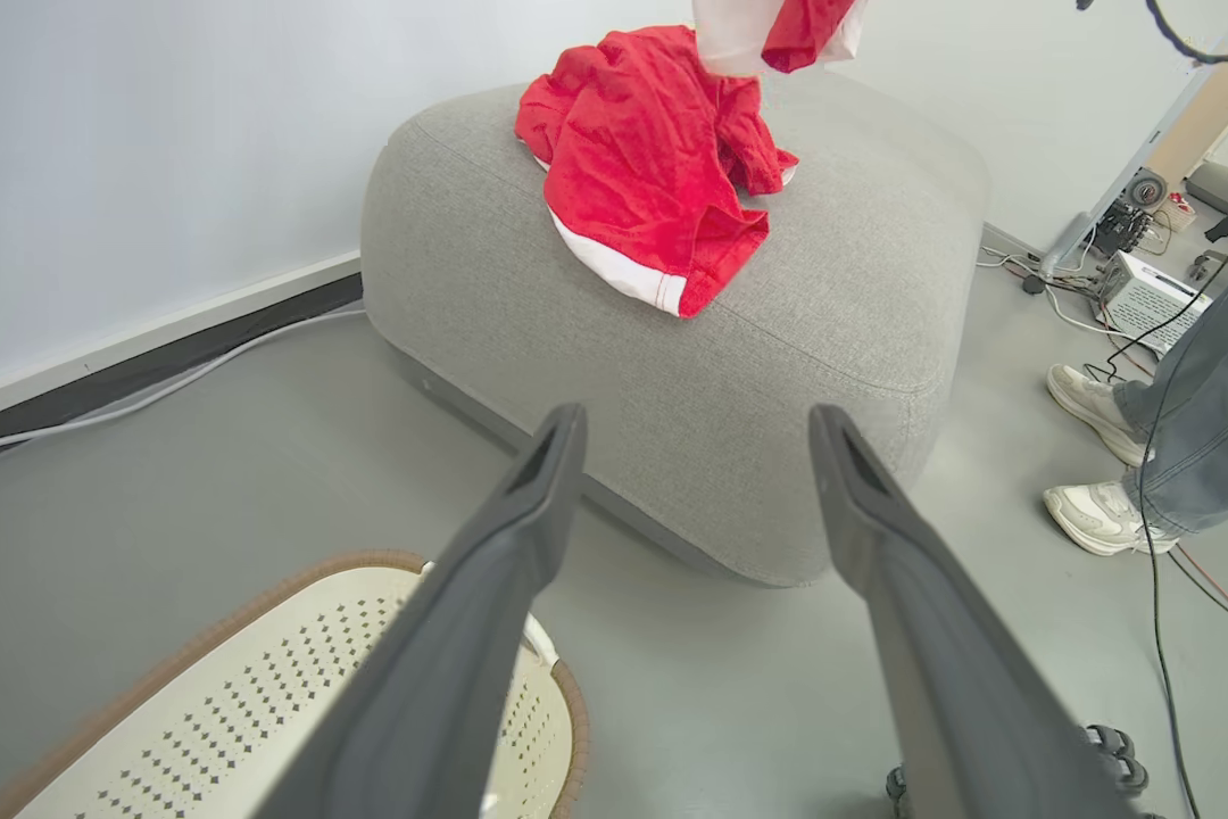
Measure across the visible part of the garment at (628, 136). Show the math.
True span ≈ 21.2 cm
Opposite edges: (552, 72), (758, 246)
Apparent span = √((758 − 552)² + (246 − 72)²) = 270 px
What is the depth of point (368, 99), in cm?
54.8
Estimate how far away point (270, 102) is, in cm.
46.9
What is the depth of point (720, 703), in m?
0.465
